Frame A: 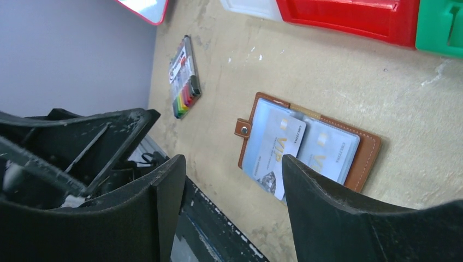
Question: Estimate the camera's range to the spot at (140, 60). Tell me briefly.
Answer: The scene depth at the spot at (140, 60) is 70.3 centimeters.

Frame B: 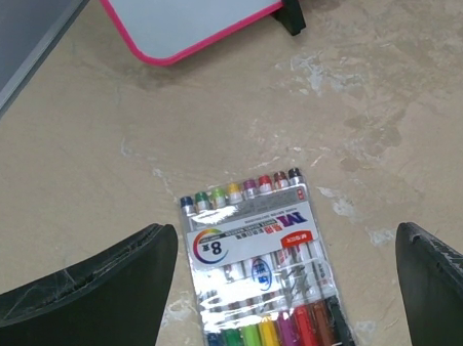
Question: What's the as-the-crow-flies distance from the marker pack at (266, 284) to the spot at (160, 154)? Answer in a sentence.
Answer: The vector from the marker pack at (266, 284) to the spot at (160, 154) has a length of 13.6 centimeters.

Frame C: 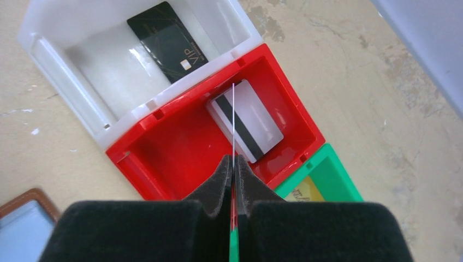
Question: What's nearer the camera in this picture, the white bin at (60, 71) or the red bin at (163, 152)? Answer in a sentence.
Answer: In the depth comparison of the white bin at (60, 71) and the red bin at (163, 152), the closer one is the white bin.

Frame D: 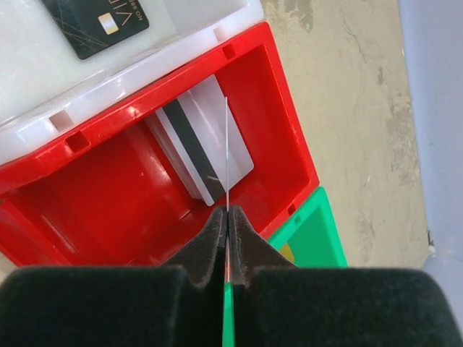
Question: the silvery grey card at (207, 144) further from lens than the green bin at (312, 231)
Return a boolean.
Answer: False

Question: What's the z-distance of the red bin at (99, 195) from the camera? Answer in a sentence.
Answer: The camera is separated from the red bin at (99, 195) by 21.1 centimeters.

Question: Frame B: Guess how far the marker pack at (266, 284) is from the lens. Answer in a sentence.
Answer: Relative to the camera, the marker pack at (266, 284) sits at a depth of 31.3 centimeters.

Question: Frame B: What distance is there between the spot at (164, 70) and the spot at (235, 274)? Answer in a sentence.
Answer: The Euclidean distance from the spot at (164, 70) to the spot at (235, 274) measures 18.9 centimeters.

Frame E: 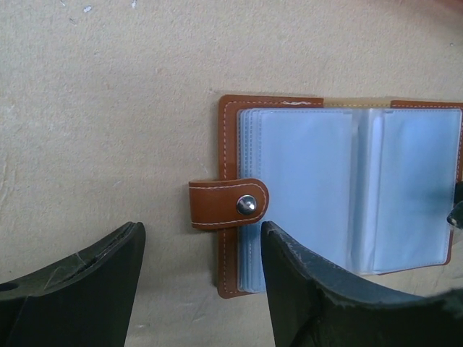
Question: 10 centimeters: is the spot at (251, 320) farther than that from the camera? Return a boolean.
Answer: True

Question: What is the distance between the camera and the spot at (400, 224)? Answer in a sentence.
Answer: The spot at (400, 224) appears at a camera distance of 18.2 centimeters.

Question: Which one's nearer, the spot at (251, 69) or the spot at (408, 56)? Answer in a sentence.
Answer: Between the spot at (251, 69) and the spot at (408, 56), the one that comes first in depth is the spot at (251, 69).

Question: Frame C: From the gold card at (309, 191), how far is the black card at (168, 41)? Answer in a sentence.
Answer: The distance separating the gold card at (309, 191) and the black card at (168, 41) is roughly 24.9 centimeters.

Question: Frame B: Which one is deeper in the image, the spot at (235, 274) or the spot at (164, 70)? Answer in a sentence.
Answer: Between the spot at (164, 70) and the spot at (235, 274), the one lying at greater depth is the spot at (164, 70).

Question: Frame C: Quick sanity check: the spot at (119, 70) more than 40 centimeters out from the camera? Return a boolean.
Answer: False

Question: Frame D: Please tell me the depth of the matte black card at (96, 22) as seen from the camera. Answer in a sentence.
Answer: The matte black card at (96, 22) sits 19.3 centimeters from the camera.

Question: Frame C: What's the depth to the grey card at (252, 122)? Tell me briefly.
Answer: The grey card at (252, 122) sits 27.9 centimeters from the camera.

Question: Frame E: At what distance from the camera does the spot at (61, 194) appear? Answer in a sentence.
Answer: The camera sees the spot at (61, 194) at a depth of 13.7 centimeters.

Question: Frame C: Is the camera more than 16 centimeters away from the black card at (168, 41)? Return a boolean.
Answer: True

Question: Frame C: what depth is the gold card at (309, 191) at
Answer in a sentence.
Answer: Seen from the camera, the gold card at (309, 191) lies at a depth of 30.1 centimeters.

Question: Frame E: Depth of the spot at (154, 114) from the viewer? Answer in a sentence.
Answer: The distance from the camera to the spot at (154, 114) is 14.5 centimeters.

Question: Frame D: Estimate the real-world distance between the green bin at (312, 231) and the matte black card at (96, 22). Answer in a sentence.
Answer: From the green bin at (312, 231) to the matte black card at (96, 22) it is 22.1 centimeters.

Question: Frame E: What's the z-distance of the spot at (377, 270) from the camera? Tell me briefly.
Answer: The scene depth at the spot at (377, 270) is 18.2 centimeters.

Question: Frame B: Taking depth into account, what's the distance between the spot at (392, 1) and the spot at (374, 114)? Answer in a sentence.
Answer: In the real scene, the spot at (392, 1) and the spot at (374, 114) are separated by 12.1 centimeters, point to point.

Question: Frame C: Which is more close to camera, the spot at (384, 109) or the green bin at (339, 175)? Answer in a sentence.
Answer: Depth-wise, of the spot at (384, 109) and the green bin at (339, 175), the nearer is the green bin at (339, 175).

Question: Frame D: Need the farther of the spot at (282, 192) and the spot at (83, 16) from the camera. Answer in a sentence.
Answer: Seen from the camera, of the spot at (282, 192) and the spot at (83, 16) the further one is the spot at (282, 192).

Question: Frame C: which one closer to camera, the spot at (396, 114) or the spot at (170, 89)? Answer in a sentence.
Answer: Of the spot at (396, 114) and the spot at (170, 89), the shallower in depth is the spot at (170, 89).

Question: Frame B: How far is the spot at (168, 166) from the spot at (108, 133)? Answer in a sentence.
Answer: Between the spot at (168, 166) and the spot at (108, 133), the distance is 5.9 centimeters.

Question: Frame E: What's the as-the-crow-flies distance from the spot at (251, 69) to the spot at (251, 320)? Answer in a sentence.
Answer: The segment joining the spot at (251, 69) and the spot at (251, 320) has a length of 13.7 centimeters.

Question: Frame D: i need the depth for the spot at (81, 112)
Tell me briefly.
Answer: The depth of the spot at (81, 112) is 12.8 centimeters.

